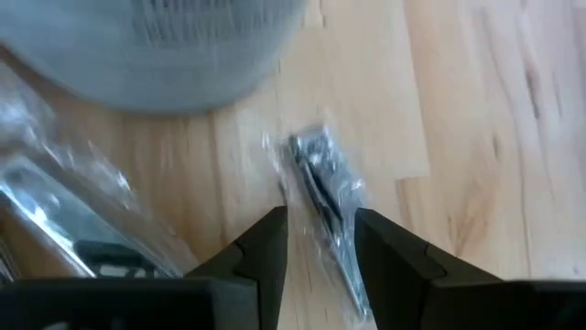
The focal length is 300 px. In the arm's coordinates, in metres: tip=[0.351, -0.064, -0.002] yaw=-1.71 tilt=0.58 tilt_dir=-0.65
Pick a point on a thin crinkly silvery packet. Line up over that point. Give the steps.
Thin crinkly silvery packet: at (322, 187)
Spot straight below the gripper: (311, 215)
Error right in the image ~ 0.005 m
Error up in the image ~ 0.011 m
Image right, in the arm's axes = (cos(yaw), sin(yaw)) = (cos(-1.71), sin(-1.71)) = (-0.139, -0.990)
Image up, in the arm's axes = (-sin(yaw), cos(yaw)) = (0.990, -0.139)
Move = error right * image right + error up * image up = 0.005 * (-0.139, -0.990) + 0.011 * (0.990, -0.139) = (0.010, -0.006) m
New position = tip + move = (0.351, -0.064) + (0.010, -0.006) = (0.361, -0.070) m
Length of the move = sqrt(0.010**2 + (-0.006)**2) = 0.012 m
Lined up to begin with (within 0.02 m)? 0.012 < 0.02, so yes
